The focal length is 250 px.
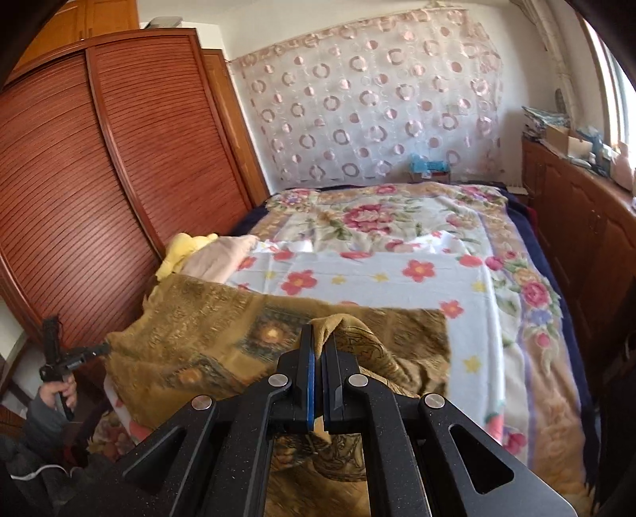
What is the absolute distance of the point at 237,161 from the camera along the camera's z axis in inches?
51.73

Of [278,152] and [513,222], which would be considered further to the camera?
[278,152]

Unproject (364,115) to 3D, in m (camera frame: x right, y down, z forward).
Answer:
(0.373, -1.261, 1.660)

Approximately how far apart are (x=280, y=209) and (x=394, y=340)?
1194 millimetres

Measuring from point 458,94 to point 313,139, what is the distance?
4.285 ft

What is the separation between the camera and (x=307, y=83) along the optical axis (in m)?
1.601

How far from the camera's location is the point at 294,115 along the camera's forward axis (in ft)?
6.037

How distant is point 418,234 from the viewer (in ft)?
2.978

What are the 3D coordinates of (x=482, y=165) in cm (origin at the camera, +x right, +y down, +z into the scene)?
(132.6, -85.7, 151.6)

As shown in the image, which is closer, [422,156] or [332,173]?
[422,156]

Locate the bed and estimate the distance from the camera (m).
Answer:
[398, 254], 0.454 m

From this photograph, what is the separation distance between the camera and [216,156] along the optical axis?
118.8cm

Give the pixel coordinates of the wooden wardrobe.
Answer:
[99,178]

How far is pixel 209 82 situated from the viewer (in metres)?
1.001

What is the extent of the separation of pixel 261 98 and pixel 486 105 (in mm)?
1917

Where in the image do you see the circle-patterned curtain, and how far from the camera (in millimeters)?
[369, 107], 1605 millimeters

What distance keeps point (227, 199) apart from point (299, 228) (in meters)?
0.492

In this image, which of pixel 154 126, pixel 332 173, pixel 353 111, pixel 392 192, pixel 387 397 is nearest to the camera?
pixel 387 397

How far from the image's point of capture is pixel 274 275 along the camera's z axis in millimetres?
507

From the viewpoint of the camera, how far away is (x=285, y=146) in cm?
207.4
